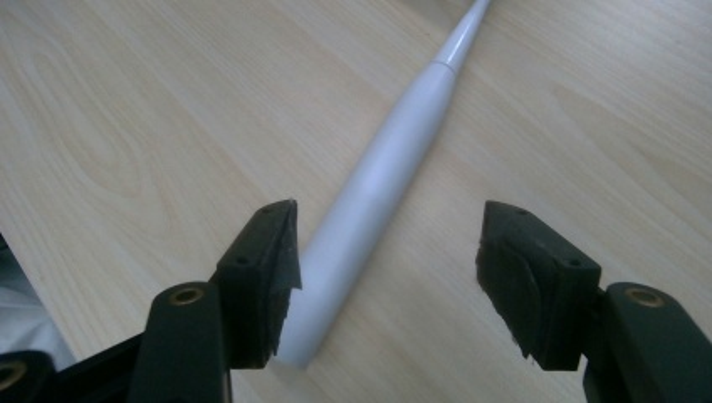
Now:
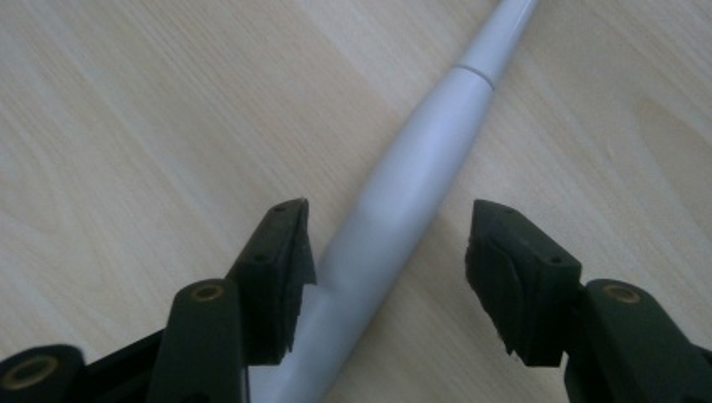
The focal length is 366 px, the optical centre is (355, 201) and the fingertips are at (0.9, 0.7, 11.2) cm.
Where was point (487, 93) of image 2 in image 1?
[453, 80]
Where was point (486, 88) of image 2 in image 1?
[451, 76]
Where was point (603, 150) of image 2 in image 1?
[538, 118]
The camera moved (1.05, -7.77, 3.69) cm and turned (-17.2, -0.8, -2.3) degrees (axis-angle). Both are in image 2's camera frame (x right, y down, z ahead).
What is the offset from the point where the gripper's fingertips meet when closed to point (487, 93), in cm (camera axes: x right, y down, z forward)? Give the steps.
Same point in image 1: (453, 80)
Lens distortion: small
Corrected for the turn = (453, 80) rotated by (17.2, 0.8, 2.3) degrees = (483, -56)
Disparity in y = -56 - 93 = -149 px
Pixels from centre = -56 - 201 = -257 px
Depth = (focal length × move down - pixels from centre × move ahead) / disparity = (366 × (-7.77) - (-257) × 3.69) / (-149) = (-2843.82 - (-948.33)) / (-149) = -1895.49 / (-149) = 12.7 cm
Right of the camera = (x - centre x) × depth / focal length = (487 - 355) × 12.7 / 366 = 4.6 cm
Down from the camera = (y - centre y) × depth / focal length = (93 - 201) × 12.7 / 366 = -3.7 cm
From the fingertips = (right, down, depth) - fingertips = (4.6, -3.7, 12.7) - (0.9, 0.7, 11.2) = (3.7, -4.4, 1.5) cm
Between the fingers? no
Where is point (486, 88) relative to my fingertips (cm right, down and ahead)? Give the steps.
Same point in image 1: (451, 76)
Lens distortion: small
Corrected for the turn = (451, 76) rotated by (17.2, 0.8, 2.3) degrees = (482, -61)
Disparity in y = -61 - 88 = -149 px
Pixels from centre = -61 - 201 = -262 px
Depth = (focal length × move down - pixels from centre × move ahead) / disparity = (366 × (-7.77) - (-262) × 3.69) / (-149) = (-2843.82 - (-966.78)) / (-149) = -1877.04 / (-149) = 12.6 cm
Right of the camera = (x - centre x) × depth / focal length = (486 - 355) × 12.6 / 366 = 4.5 cm
Down from the camera = (y - centre y) × depth / focal length = (88 - 201) × 12.6 / 366 = -3.9 cm
From the fingertips = (right, down, depth) - fingertips = (4.5, -3.9, 12.6) - (0.9, 0.7, 11.2) = (3.6, -4.6, 1.4) cm
Between the fingers? no
